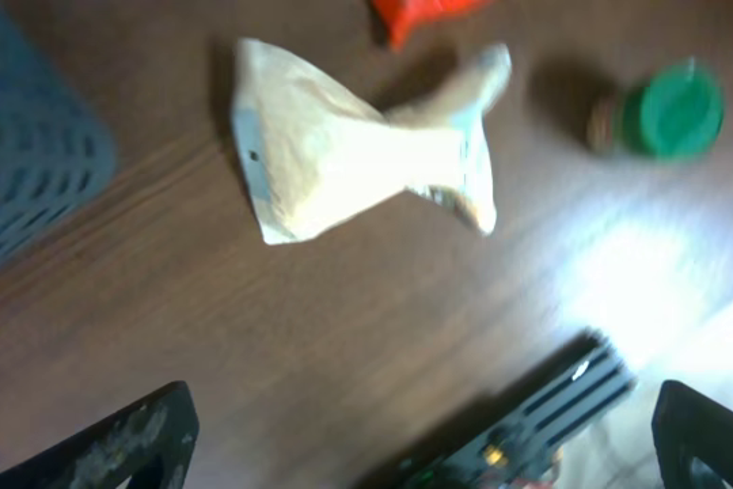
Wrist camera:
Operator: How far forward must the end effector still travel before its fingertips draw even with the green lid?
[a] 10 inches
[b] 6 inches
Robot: [a] 10 inches
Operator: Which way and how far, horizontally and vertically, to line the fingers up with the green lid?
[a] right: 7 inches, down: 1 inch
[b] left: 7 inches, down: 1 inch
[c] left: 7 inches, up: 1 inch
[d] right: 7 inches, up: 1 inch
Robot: [d] right: 7 inches, up: 1 inch
